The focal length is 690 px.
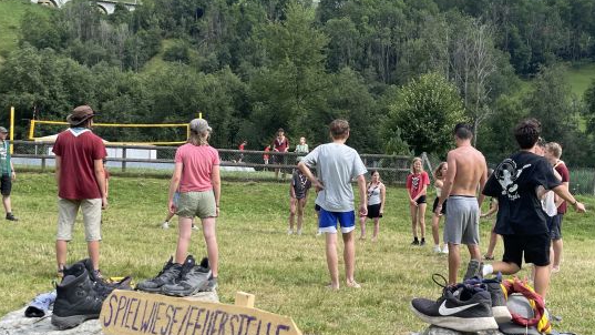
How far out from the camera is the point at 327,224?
25.5 ft

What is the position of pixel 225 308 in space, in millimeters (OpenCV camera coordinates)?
(-332, 651, 3162)

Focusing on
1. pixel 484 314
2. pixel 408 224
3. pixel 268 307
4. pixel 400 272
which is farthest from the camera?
pixel 408 224

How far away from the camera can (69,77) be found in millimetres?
74502

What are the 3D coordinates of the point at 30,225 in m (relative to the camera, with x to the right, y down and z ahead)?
(-5.09, 1.11, 13.04)

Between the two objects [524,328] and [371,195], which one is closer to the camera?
[524,328]

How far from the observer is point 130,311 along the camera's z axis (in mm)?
3522

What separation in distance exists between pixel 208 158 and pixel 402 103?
124ft

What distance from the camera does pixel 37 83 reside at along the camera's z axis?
227 ft

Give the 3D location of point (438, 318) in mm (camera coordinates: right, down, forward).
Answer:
(725, 780, 3572)

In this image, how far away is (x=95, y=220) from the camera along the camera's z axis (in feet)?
23.9

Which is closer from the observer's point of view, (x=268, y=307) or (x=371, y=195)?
(x=268, y=307)

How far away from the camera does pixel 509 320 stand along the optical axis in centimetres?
366

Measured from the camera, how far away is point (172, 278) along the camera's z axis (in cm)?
521

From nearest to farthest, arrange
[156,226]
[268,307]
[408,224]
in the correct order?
1. [268,307]
2. [156,226]
3. [408,224]

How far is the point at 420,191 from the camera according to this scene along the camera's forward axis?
13940 millimetres

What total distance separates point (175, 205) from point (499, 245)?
29.5 ft

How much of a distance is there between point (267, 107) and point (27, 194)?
50.7m

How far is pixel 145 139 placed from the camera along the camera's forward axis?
202ft

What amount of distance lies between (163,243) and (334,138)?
4.74 m

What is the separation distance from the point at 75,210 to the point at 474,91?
7109 centimetres

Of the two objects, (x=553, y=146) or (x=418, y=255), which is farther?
(x=418, y=255)

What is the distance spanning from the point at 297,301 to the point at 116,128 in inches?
2320
